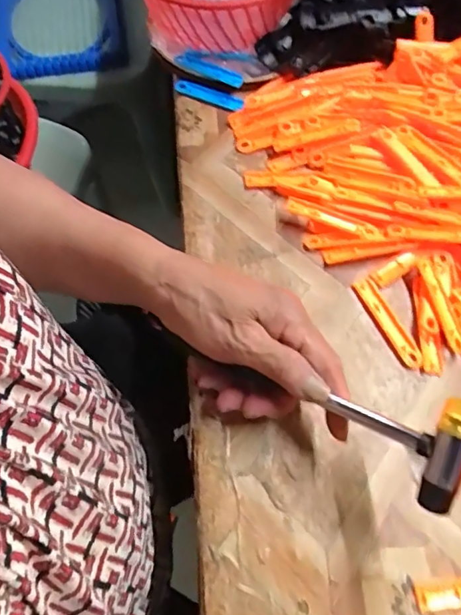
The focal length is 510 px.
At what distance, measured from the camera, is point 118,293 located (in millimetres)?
361

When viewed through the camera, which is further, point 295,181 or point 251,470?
point 295,181

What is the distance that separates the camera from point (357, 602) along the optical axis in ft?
1.045

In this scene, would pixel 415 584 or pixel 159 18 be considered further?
pixel 159 18

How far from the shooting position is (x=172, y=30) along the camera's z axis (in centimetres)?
47.1

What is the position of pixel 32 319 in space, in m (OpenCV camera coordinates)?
(-0.114, 0.007, 0.287)

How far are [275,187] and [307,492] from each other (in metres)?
0.247

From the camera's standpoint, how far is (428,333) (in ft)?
1.282

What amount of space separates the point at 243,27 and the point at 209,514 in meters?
0.414

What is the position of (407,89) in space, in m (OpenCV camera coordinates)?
(0.161, -0.199, 0.457)

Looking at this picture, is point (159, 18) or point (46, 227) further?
point (159, 18)

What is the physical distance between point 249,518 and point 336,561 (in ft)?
0.189

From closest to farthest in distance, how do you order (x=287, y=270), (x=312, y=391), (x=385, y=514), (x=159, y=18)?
1. (x=312, y=391)
2. (x=385, y=514)
3. (x=287, y=270)
4. (x=159, y=18)

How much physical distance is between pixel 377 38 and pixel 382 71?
0.099ft

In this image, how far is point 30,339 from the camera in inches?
11.04

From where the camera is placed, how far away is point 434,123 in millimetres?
435

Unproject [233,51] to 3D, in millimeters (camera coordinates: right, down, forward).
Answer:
(3, -254, 484)

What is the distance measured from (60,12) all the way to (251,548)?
43.26 inches

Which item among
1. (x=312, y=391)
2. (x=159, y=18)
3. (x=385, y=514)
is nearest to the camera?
(x=312, y=391)

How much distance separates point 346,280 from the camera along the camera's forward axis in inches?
16.30

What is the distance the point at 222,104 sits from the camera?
48.8 cm

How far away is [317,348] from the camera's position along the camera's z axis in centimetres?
31.8

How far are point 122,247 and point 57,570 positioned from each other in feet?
0.637
